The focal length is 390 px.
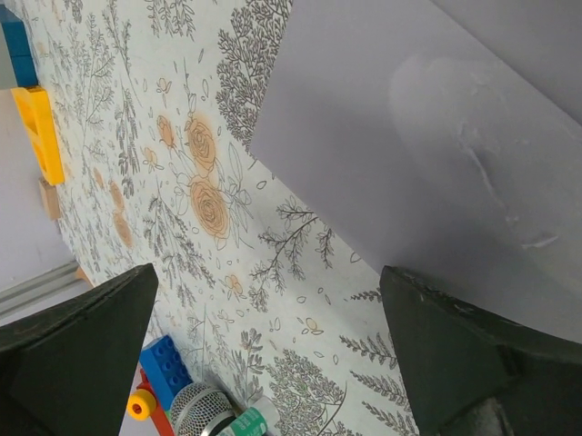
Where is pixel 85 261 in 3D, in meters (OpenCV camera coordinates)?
(-0.310, 0.065, 0.570)

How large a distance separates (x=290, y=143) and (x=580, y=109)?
3.92 inches

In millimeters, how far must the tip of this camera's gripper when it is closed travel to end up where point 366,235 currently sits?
42

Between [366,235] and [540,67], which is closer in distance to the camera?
[540,67]

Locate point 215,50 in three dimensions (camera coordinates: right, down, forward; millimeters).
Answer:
(-35, -77, 179)

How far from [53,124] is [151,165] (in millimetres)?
231

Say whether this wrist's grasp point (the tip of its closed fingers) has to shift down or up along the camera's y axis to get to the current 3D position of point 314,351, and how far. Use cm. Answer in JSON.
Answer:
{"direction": "down", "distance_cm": 5.2}

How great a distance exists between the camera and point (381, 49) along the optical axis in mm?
123

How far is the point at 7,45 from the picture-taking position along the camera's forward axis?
0.371 metres

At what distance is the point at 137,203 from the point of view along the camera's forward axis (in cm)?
32.2

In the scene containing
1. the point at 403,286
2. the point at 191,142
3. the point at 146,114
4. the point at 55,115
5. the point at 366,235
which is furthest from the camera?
the point at 55,115

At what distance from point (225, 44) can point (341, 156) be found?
0.250 feet

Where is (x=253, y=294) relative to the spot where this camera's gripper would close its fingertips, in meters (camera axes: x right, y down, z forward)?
(-0.014, 0.026, 0.088)

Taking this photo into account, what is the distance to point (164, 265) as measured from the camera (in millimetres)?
331

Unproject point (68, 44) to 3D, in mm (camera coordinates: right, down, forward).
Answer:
(-179, -140, 305)

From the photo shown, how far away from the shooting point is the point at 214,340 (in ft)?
1.015

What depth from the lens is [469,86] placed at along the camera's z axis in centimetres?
10.9

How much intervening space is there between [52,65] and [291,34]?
12.32 inches

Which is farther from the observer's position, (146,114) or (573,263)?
(146,114)

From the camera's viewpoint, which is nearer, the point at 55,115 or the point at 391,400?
the point at 391,400

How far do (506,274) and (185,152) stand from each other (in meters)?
0.179

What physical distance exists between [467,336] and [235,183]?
14.6 cm

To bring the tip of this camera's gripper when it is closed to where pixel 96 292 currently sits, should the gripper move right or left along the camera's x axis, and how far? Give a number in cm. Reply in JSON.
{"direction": "left", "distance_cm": 4.5}

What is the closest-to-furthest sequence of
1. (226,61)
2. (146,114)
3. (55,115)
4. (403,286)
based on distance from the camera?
(403,286) < (226,61) < (146,114) < (55,115)

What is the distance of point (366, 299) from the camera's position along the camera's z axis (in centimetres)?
16.8

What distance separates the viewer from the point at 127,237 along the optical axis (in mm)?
375

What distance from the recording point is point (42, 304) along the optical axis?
0.645 metres
